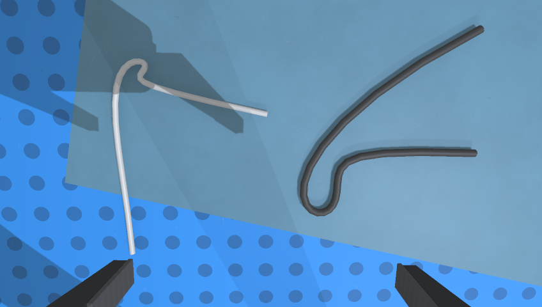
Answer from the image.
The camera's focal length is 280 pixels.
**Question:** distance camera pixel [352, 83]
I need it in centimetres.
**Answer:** 20.3 cm

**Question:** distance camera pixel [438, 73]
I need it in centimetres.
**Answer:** 20.3 cm

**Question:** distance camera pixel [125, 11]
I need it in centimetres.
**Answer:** 19.2 cm

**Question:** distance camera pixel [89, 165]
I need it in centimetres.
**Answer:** 21.1 cm

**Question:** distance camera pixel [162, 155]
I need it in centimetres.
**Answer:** 21.0 cm

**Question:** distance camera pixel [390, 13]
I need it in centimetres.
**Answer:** 19.5 cm

